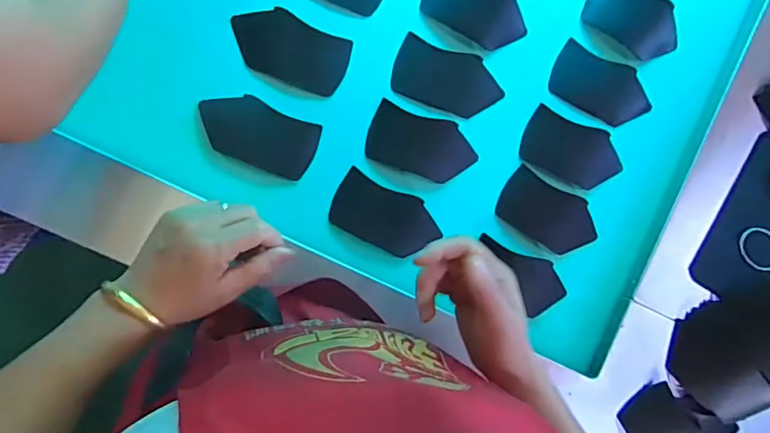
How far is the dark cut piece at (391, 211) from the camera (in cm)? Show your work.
Endpoints: (338, 186), (442, 236)
True size ≈ 13.2 cm
Size in the image = √((442 - 338)² + (236 - 186)²) = 115 px
Focal length ≈ 510 px
Depth = focal length × true size / size in the image = 510 × 13.2 / 115 = 58.5 cm
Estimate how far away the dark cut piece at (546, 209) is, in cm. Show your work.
Endpoints: (503, 187), (595, 240)
True size ≈ 12.6 cm
Size in the image = √((595 - 503)² + (240 - 187)²) = 106 px
Depth = focal length × true size / size in the image = 510 × 12.6 / 106 = 60.6 cm
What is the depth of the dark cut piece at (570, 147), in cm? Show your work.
Endpoints: (524, 129), (622, 170)
True size ≈ 12.8 cm
Size in the image = √((622 - 524)² + (170 - 129)²) = 106 px
Depth = focal length × true size / size in the image = 510 × 12.8 / 106 = 61.6 cm
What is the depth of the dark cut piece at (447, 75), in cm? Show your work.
Endpoints: (395, 59), (504, 97)
True size ≈ 13.3 cm
Size in the image = √((504 - 395)² + (97 - 59)²) = 115 px
Depth = focal length × true size / size in the image = 510 × 13.3 / 115 = 59.0 cm
